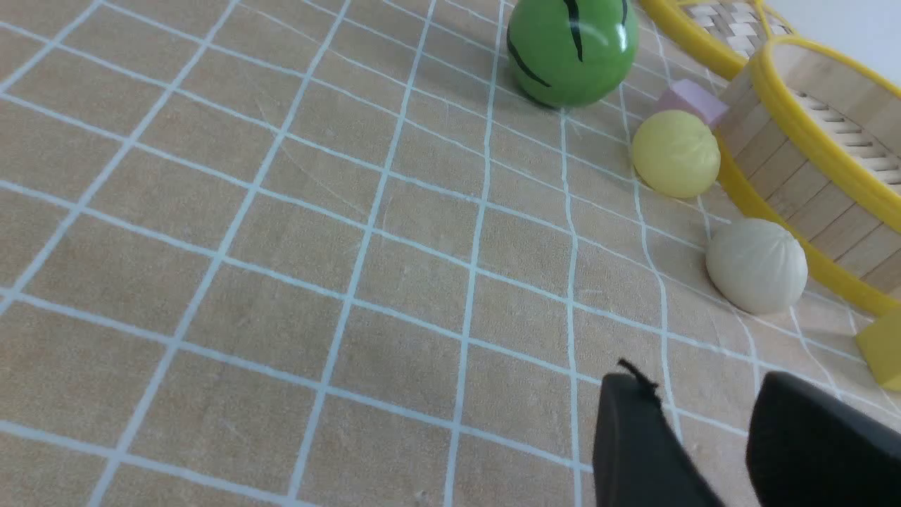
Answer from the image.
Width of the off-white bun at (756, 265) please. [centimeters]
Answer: In reality, the off-white bun at (756, 265) is 5.4 centimetres wide.
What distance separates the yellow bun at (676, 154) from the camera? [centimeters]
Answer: From the lens, the yellow bun at (676, 154) is about 36.0 centimetres away.
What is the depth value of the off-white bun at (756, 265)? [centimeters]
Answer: The depth at the off-white bun at (756, 265) is 32.2 centimetres.
